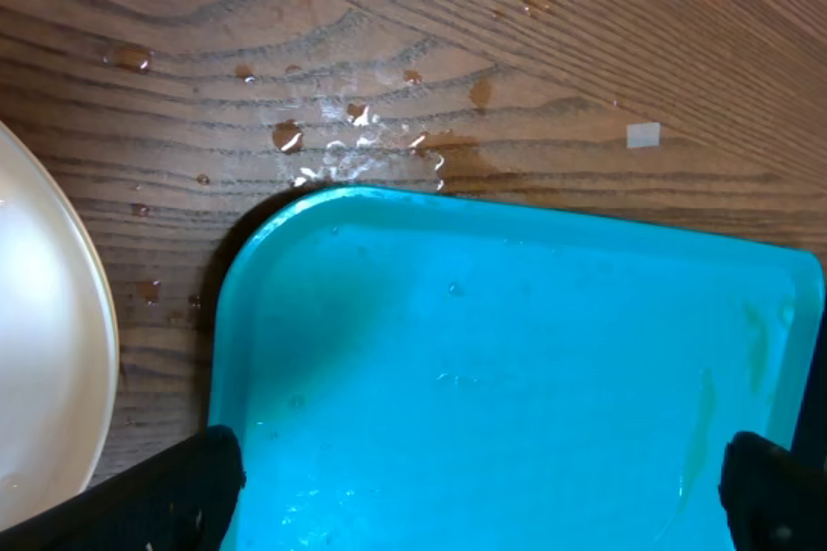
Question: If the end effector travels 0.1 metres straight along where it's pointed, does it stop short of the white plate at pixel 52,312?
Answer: No

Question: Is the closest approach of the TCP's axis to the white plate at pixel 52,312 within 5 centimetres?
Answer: No

